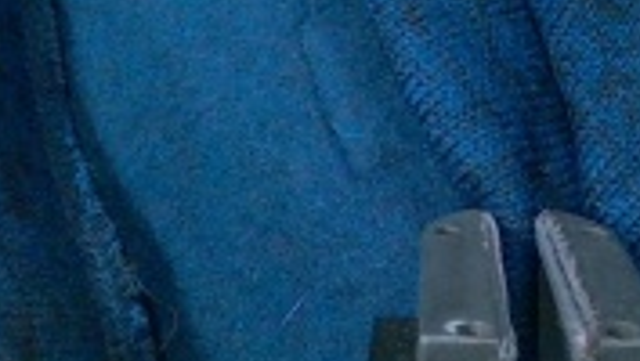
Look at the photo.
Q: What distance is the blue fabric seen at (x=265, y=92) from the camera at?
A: 5.8 inches
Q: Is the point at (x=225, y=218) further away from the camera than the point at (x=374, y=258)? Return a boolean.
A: true
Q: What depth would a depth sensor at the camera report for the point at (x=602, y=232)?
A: 3.5 inches
